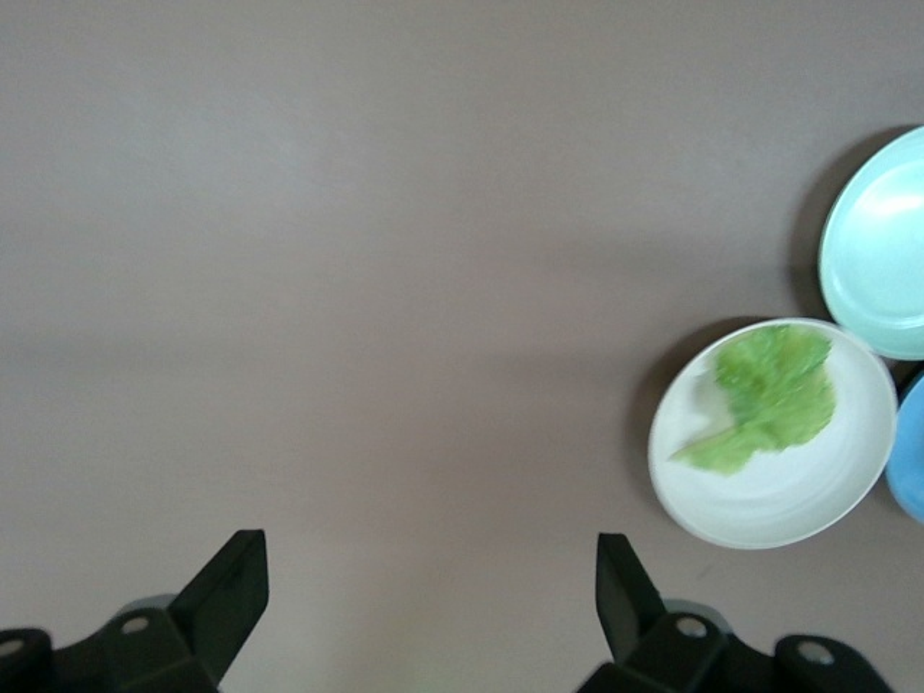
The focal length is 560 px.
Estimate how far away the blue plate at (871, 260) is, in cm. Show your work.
Physical span ≈ 16.5 cm
Edge pixels: (872, 158), (872, 348)
Apparent span = 348 − 158 = 190 px
Distance from the camera = focal length × physical span ÷ apparent span = 560 × 16.5 ÷ 190 = 48.6 cm
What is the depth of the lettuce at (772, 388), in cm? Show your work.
Physical span ≈ 14.6 cm
Edge pixels: (737, 471), (800, 326)
Apparent span = √((800 − 737)² + (471 − 326)²) = 158 px
Distance from the camera = focal length × physical span ÷ apparent span = 560 × 14.6 ÷ 158 = 51.7 cm
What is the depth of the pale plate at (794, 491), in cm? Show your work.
Physical span ≈ 22.6 cm
Edge pixels: (681, 525), (861, 344)
Apparent span = √((861 − 681)² + (525 − 344)²) = 255 px
Distance from the camera = focal length × physical span ÷ apparent span = 560 × 22.6 ÷ 255 = 49.6 cm
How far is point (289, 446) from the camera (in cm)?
53.0
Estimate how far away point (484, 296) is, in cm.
49.5
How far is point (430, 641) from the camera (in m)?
0.594
